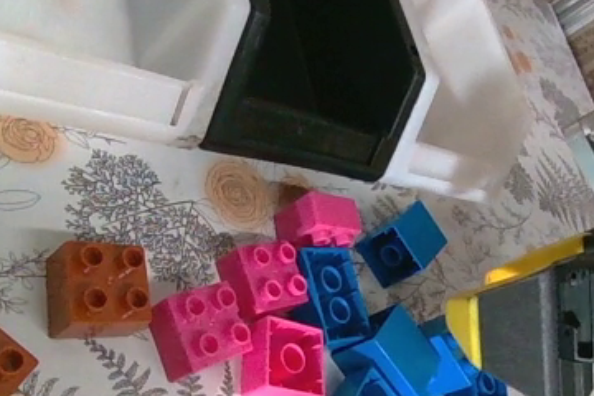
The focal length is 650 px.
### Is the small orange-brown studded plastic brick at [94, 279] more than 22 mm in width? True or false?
true

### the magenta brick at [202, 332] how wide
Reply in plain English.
A grasp on the magenta brick at [202, 332] requires a jaw opening of about 36 mm.

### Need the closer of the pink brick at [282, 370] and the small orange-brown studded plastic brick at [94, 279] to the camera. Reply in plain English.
Of the pink brick at [282, 370] and the small orange-brown studded plastic brick at [94, 279], the shallower in depth is the small orange-brown studded plastic brick.

